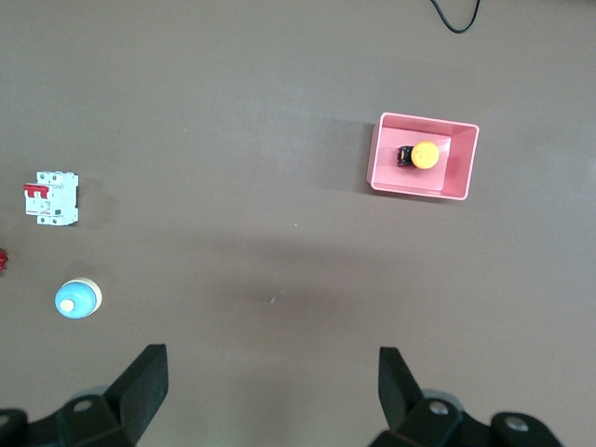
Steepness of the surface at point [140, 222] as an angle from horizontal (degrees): 0°
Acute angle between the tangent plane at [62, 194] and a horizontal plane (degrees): 83°
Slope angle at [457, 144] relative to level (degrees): 83°
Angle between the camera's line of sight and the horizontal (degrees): 82°
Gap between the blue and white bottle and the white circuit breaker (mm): 90mm
